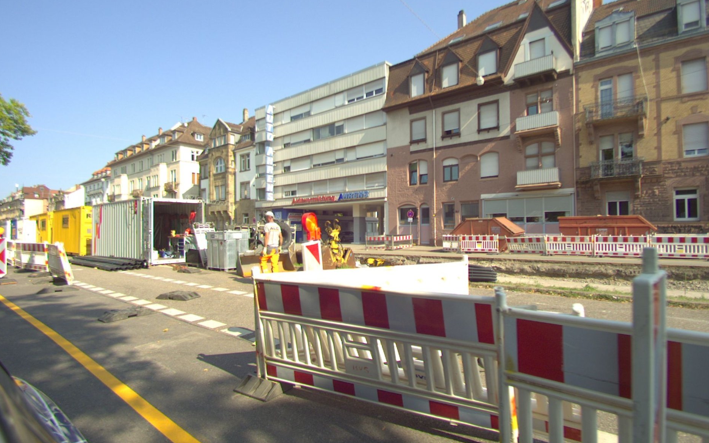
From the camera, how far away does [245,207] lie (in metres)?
47.6

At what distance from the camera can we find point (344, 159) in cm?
3693

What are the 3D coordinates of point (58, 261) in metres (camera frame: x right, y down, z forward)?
(-8.43, 1.09, 10.59)

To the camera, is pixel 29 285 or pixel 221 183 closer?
pixel 29 285

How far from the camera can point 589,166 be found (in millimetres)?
23242

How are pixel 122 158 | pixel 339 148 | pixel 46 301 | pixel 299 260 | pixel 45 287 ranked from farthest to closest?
pixel 122 158
pixel 339 148
pixel 299 260
pixel 45 287
pixel 46 301

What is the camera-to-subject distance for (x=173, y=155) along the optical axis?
200 feet

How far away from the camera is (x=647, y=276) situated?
12.6 m

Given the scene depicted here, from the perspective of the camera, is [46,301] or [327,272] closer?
[46,301]

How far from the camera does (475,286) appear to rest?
27.4ft

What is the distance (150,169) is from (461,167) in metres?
55.9

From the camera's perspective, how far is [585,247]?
20.1 metres

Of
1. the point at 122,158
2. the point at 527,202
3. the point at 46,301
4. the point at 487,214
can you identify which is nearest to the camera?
the point at 46,301

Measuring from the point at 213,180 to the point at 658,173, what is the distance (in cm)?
4683

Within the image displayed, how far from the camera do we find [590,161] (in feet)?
77.6

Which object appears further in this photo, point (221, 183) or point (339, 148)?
point (221, 183)

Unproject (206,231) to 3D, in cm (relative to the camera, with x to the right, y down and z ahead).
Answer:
(-548, 36, 1392)

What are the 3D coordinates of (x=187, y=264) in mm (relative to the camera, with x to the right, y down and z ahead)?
(-6231, 1574, 13982)

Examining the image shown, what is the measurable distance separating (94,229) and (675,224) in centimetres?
3157

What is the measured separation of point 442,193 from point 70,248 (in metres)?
24.9

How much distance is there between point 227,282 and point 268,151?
114 ft

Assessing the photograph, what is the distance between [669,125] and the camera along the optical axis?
21.4 metres

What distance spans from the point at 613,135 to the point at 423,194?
13.2 meters
